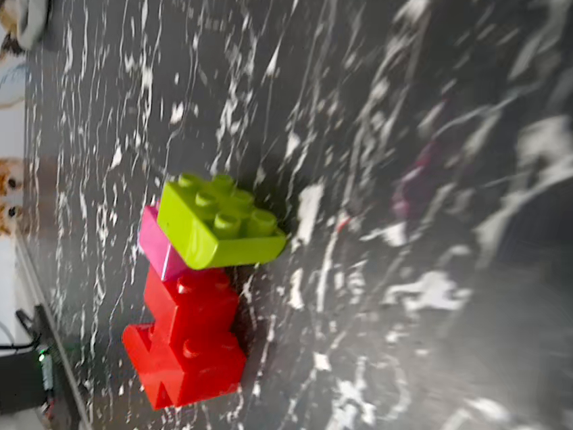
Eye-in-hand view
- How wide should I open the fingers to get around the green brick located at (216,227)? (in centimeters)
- about 4.5 centimeters
